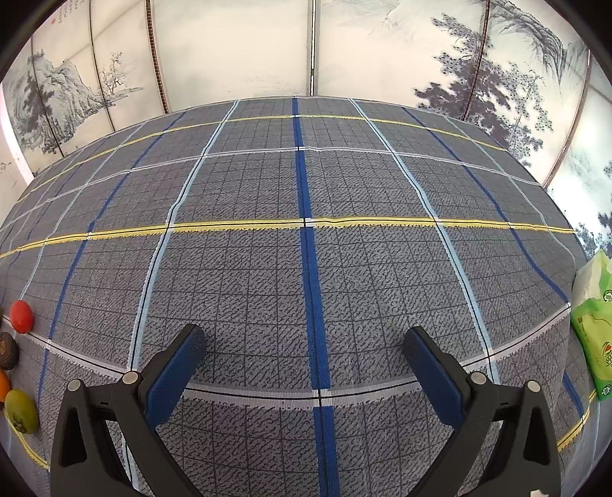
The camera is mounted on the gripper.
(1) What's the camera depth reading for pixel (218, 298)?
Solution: About 12.2 cm
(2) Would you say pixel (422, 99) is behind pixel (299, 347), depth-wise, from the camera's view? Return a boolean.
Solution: True
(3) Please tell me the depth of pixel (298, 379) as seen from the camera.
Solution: About 9.8 cm
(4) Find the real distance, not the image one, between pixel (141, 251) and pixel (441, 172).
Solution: About 29.1 cm
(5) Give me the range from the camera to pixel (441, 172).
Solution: About 21.3 cm
